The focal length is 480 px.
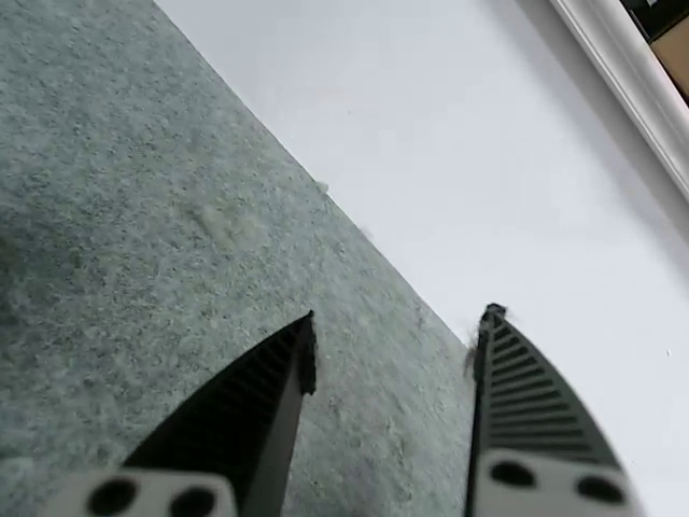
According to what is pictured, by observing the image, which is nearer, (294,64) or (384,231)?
(294,64)

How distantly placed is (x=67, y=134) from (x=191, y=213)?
0.250 feet

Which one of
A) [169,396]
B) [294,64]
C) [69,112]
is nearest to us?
[169,396]

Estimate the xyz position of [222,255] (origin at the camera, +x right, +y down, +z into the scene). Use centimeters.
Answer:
(-7.5, -0.2, 29.7)

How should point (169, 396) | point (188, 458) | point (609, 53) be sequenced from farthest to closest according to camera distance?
point (609, 53) > point (169, 396) > point (188, 458)

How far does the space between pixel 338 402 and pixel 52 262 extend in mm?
177

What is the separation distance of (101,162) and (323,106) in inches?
8.32

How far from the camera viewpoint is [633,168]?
1.314 feet

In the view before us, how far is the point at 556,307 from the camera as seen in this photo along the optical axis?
470 millimetres

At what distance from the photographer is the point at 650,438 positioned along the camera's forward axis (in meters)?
0.523

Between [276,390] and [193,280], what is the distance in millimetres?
178

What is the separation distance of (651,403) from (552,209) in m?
0.246

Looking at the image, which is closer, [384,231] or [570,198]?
[570,198]

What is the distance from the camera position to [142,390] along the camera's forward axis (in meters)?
0.209

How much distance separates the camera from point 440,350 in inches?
17.92

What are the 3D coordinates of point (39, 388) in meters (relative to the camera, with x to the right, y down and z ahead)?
(-0.112, 0.047, 0.178)

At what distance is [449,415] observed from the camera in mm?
399

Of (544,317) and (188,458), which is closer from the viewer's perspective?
(188,458)

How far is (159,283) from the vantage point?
0.248m

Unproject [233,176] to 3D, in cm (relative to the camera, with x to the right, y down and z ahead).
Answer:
(-8.1, -6.1, 35.5)

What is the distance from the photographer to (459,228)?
1.482ft

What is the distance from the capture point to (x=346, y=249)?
0.425 metres

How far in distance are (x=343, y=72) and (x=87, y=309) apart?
289mm
